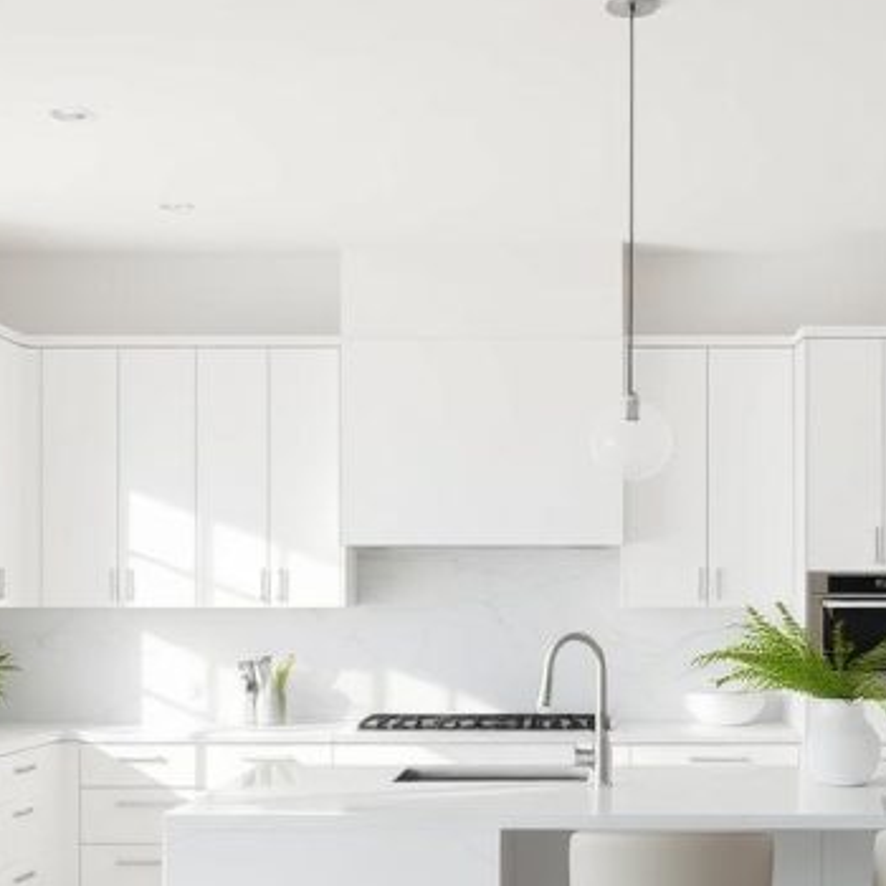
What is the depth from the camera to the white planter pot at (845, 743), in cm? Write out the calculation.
Opposite edges: (841, 700), (841, 788)
Physical span parallel to the image plane ~ 21.0 cm
Apparent span = 788 - 700 = 88 px
Focal length ~ 1630 px
Distance = focal length * physical span / apparent span = 1630 * 21.0 / 88 = 389.0 cm
